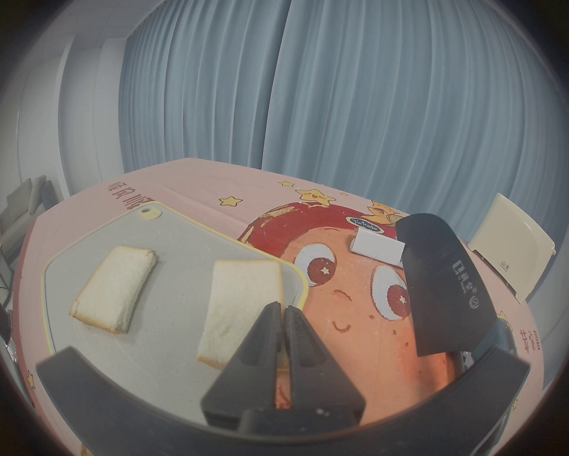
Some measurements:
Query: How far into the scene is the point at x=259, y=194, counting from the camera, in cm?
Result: 27.3
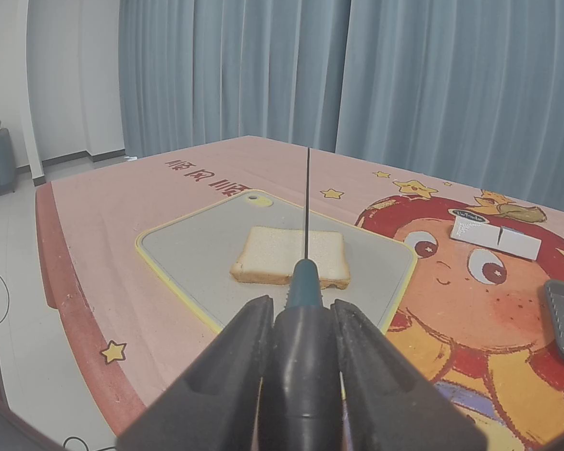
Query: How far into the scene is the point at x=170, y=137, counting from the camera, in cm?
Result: 207.1
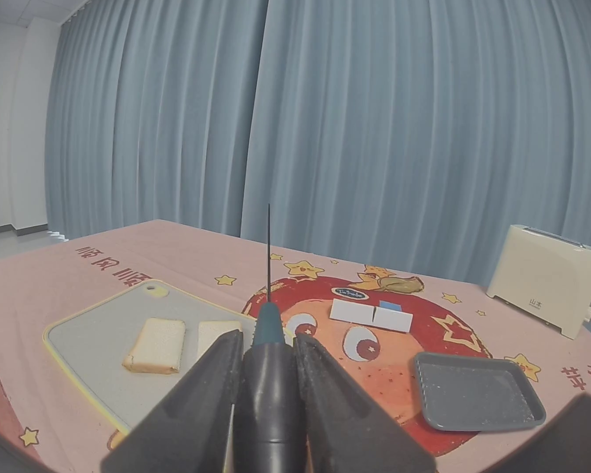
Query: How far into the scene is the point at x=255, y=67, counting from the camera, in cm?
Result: 94.8
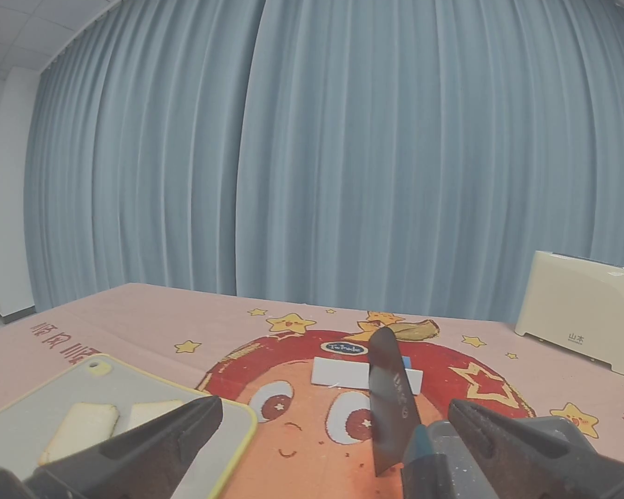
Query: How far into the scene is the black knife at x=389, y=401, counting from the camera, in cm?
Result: 15.8
